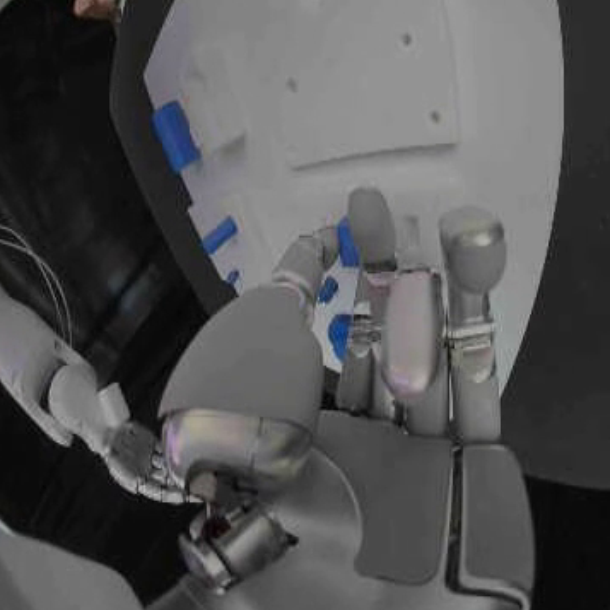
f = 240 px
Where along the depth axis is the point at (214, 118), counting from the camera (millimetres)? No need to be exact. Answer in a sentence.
Its depth is about 148 millimeters.
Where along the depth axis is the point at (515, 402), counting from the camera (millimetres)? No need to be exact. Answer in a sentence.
Its depth is about 151 millimeters.
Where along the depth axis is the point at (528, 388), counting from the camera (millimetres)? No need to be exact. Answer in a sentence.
Its depth is about 133 millimeters.
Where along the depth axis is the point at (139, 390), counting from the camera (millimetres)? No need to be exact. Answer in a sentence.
Its depth is about 932 millimeters.
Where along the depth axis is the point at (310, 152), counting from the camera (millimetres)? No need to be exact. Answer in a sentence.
Its depth is about 132 millimeters.
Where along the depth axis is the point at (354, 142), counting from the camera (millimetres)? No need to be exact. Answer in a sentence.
Its depth is about 111 millimeters.
